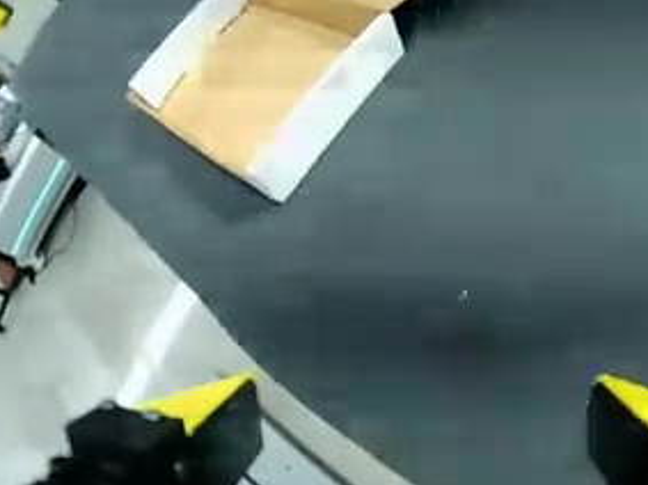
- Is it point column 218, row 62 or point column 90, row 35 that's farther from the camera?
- point column 90, row 35
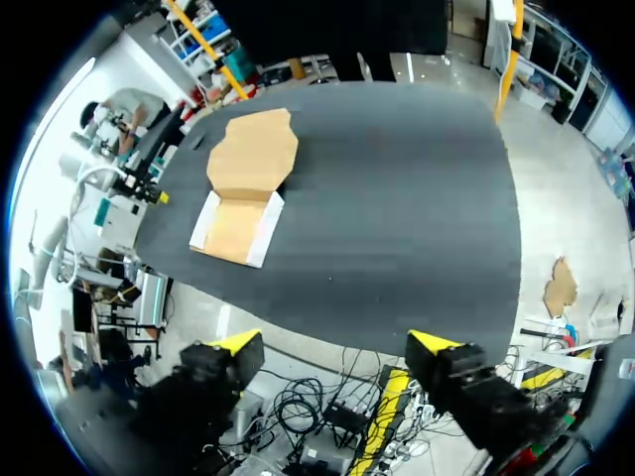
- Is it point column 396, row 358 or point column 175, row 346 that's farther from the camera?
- point column 175, row 346
